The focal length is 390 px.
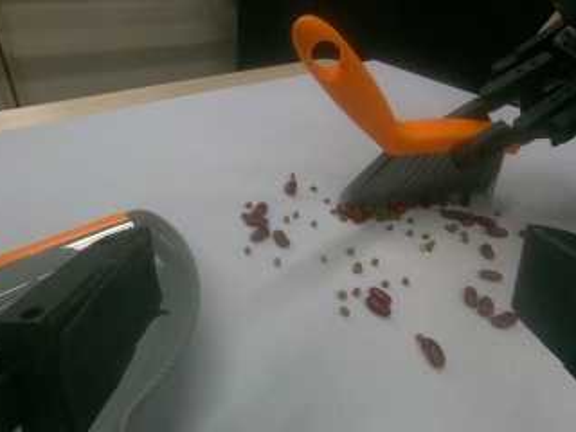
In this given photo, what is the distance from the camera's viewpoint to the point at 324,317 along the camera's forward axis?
214 mm

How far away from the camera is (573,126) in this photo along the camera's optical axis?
0.240 metres

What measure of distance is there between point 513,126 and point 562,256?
209mm

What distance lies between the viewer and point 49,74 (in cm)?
130.3

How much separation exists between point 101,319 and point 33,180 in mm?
274

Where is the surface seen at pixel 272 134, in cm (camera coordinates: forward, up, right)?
(39.6, 8.3, -1.5)

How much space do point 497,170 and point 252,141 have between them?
0.220 meters

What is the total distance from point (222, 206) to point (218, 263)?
61 millimetres

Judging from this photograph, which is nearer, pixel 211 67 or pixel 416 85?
pixel 416 85

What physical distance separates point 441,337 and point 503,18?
0.821m

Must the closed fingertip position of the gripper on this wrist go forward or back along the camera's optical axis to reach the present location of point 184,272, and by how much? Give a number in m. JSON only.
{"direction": "forward", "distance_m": 0.081}

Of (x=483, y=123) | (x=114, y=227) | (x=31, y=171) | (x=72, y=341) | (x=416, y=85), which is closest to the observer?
(x=72, y=341)

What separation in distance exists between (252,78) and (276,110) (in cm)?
17.1

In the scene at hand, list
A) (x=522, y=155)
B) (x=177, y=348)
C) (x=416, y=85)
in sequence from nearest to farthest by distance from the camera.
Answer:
(x=177, y=348) → (x=522, y=155) → (x=416, y=85)

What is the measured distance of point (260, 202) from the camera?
298mm

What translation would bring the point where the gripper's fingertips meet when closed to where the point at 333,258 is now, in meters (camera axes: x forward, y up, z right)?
(0.141, -0.020, 0.018)

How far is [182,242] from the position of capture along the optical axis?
0.207 meters

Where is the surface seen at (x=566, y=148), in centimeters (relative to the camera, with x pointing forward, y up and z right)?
(44.7, 7.9, 32.6)

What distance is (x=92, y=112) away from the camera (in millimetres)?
437

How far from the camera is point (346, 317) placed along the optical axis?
0.705 ft

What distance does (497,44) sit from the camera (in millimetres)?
797

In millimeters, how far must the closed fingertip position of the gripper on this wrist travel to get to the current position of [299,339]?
105

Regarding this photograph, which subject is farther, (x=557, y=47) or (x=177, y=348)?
(x=557, y=47)

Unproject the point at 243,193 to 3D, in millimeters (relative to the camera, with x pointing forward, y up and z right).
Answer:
(305, 17, -34)

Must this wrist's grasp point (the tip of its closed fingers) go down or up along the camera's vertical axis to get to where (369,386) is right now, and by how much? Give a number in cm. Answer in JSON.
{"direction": "down", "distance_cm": 7.3}

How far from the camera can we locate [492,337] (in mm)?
213

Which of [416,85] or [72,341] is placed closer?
[72,341]
